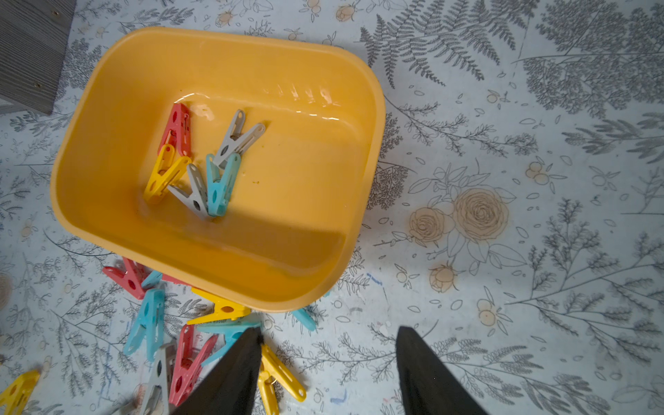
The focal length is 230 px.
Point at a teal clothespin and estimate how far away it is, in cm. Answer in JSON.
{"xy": [148, 323], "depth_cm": 20.7}
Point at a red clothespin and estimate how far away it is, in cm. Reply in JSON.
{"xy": [176, 137], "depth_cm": 23.6}
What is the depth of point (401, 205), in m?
0.195
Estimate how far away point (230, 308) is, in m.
0.199
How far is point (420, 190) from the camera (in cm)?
19.5
